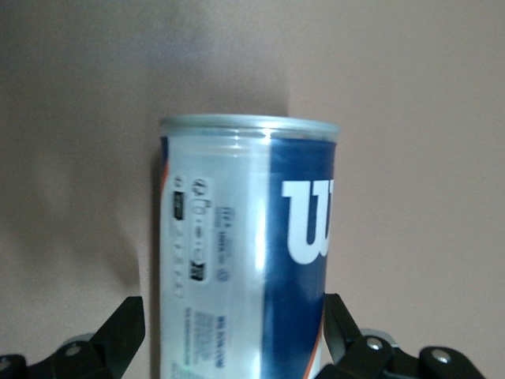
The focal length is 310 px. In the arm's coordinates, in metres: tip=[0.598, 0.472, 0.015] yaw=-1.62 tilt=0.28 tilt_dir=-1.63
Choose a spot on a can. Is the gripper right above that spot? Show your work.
Can: pixel (244, 245)
Spot straight below the gripper: (234, 301)
Offset right in the image ~ -0.005 m (measured in the arm's xy plane; from this camera angle, the point appears right of the landing spot)
Offset up in the image ~ 0.045 m
Image right, in the arm's axes = (cos(yaw), sin(yaw)) = (cos(-1.62), sin(-1.62)) = (-0.049, -0.999)
Image up, in the arm's axes = (-sin(yaw), cos(yaw)) = (0.999, -0.049)
Move = offset right * image right + offset up * image up = -0.005 * (-0.049, -0.999) + 0.045 * (0.999, -0.049) = (0.045, 0.003) m
New position = tip + move = (0.598, 0.472) + (0.045, 0.003) = (0.643, 0.475) m
Distance to move = sqrt(0.045**2 + 0.003**2) = 0.045 m
Lined up (within 0.02 m)? 0.045 >= 0.02, so no
